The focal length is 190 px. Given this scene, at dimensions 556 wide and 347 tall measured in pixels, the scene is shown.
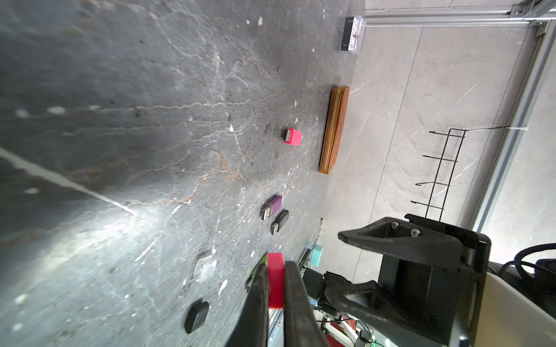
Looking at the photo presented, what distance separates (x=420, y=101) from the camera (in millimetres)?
661

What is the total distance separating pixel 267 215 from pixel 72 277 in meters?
0.171

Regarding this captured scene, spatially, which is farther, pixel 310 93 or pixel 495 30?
pixel 495 30

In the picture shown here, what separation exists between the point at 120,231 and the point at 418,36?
34.84 inches

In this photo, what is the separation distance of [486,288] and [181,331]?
0.222m

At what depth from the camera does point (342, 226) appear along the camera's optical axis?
0.821 m

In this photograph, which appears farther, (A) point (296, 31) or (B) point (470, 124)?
(B) point (470, 124)

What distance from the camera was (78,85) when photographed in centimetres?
6.5

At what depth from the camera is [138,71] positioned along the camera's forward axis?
8.0 centimetres

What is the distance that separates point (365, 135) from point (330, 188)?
24.3 centimetres

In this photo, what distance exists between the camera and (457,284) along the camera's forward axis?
134mm

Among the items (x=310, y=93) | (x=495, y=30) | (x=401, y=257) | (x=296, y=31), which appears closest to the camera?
(x=401, y=257)

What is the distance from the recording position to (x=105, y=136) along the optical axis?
75 millimetres

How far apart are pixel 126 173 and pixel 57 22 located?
0.165ft

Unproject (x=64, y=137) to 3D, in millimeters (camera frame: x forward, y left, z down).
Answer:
(65, 71, -9)

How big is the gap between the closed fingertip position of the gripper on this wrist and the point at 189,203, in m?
0.067

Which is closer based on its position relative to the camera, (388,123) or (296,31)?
(296,31)

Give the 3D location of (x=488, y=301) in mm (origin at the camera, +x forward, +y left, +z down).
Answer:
(134, -145, 87)

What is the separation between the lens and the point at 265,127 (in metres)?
0.189

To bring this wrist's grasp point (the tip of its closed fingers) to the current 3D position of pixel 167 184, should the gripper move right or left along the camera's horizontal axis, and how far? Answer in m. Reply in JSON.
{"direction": "left", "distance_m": 0.059}

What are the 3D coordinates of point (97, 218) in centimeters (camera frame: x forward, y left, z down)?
(7.9, 7.3, 2.0)

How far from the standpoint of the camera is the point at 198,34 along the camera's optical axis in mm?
100

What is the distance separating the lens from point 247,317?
6.5cm

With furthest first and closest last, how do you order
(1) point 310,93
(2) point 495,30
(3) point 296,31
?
1. (2) point 495,30
2. (1) point 310,93
3. (3) point 296,31

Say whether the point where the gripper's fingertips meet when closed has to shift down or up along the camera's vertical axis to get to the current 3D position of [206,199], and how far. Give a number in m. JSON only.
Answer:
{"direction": "up", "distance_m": 0.028}

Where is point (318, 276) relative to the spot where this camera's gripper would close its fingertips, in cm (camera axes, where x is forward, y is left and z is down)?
(41.9, -11.0, 22.4)
